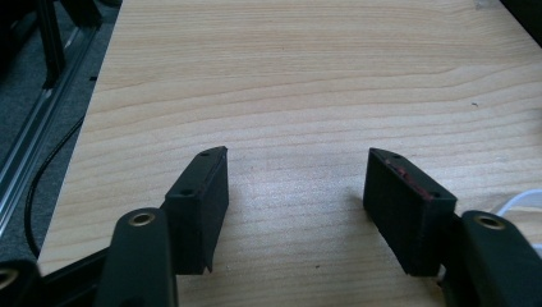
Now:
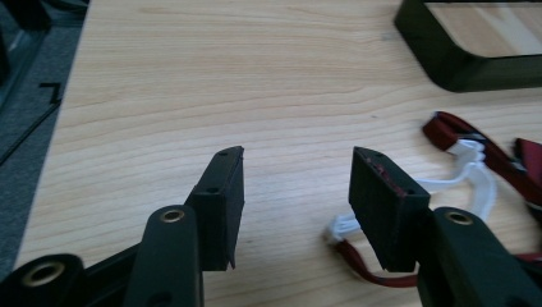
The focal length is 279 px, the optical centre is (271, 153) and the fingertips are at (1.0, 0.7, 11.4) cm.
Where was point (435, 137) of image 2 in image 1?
out of view
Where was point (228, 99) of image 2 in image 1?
[284, 80]
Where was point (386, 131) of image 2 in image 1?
[494, 123]
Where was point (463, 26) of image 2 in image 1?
out of view
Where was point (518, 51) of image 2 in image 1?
out of view
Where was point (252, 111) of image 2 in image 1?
[315, 96]
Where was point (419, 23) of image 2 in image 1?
out of view
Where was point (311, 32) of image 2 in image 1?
[383, 2]
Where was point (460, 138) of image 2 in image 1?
out of view
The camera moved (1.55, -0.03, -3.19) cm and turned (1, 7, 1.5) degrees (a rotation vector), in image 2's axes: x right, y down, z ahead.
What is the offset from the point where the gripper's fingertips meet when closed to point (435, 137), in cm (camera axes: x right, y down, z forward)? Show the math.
Same point in image 1: out of view, so can't triangulate
Estimated depth ≈ 16.5 cm
Right of the camera = (x - centre x) * depth / focal length = (435 - 271) * 16.5 / 279 = 9.7 cm
Down from the camera = (y - centre y) * depth / focal length = (137 - 153) * 16.5 / 279 = -0.9 cm
From the fingertips = (right, down, depth) - fingertips = (9.7, -0.9, 16.5) - (1.0, 0.7, 11.4) = (8.7, -1.6, 5.1) cm
If I closed now, would that point be between the fingertips? no
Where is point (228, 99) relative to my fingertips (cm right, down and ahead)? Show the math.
Same point in image 1: (284, 80)
Lens distortion: small
Corrected for the turn = (284, 80) rotated by (-1, -7, -1.5) degrees = (248, 85)
Disparity in x = 248 - 228 = 20 px
Pixels from centre = 248 - 271 = -23 px
Depth = (focal length * move right - pixels from centre * move ahead) / disparity = (279 * 1.55 - (-23) * (-3.19)) / 20 = (432.45 - 73.37) / 20 = 359.08 / 20 = 18.0 cm
Right of the camera = (x - centre x) * depth / focal length = (228 - 271) * 18.0 / 279 = -2.8 cm
Down from the camera = (y - centre y) * depth / focal length = (99 - 153) * 18.0 / 279 = -3.5 cm
From the fingertips = (right, down, depth) - fingertips = (-2.8, -3.5, 18.0) - (1.0, 0.7, 11.4) = (-3.8, -4.2, 6.6) cm
If I closed now, would that point be between the fingertips? no
